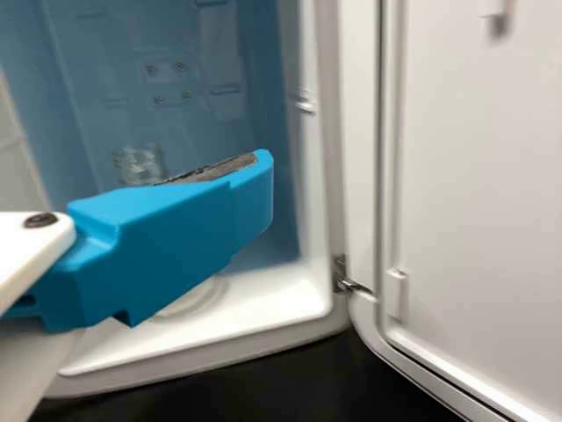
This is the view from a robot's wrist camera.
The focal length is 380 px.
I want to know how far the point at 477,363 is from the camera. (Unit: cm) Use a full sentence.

The point at 477,363 is at a depth of 21.9cm.

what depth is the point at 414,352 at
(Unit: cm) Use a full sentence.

The point at 414,352 has a depth from the camera of 25.0cm.

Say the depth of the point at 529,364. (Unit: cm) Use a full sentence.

The range from the camera to the point at 529,364 is 19.2cm.

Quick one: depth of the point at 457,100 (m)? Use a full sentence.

The point at 457,100 appears at a camera distance of 0.183m.

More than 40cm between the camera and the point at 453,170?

no

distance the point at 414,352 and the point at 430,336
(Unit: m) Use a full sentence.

The 3D distance between the point at 414,352 and the point at 430,336 comes to 0.017m.

